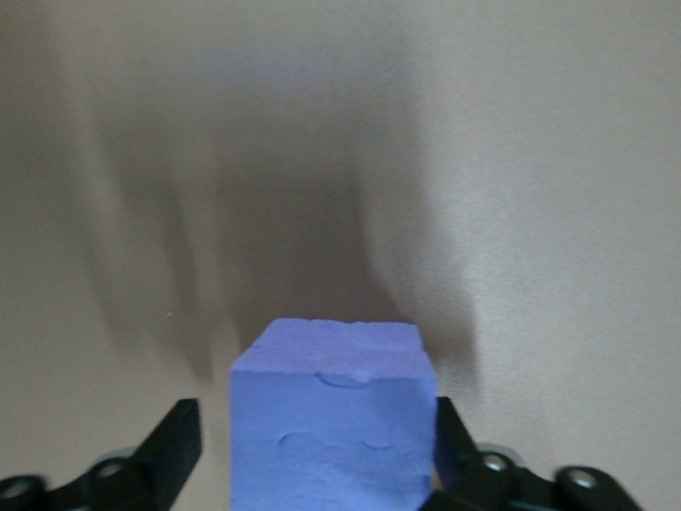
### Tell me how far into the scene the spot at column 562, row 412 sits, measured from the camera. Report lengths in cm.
16.4

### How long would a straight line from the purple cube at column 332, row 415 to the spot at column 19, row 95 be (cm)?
17.6

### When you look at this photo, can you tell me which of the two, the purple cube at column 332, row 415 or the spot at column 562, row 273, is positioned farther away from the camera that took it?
spot at column 562, row 273

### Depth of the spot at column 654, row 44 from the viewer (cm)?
14.7

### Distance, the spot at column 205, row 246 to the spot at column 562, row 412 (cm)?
15.9

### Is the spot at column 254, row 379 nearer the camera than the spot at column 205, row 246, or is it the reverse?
spot at column 254, row 379

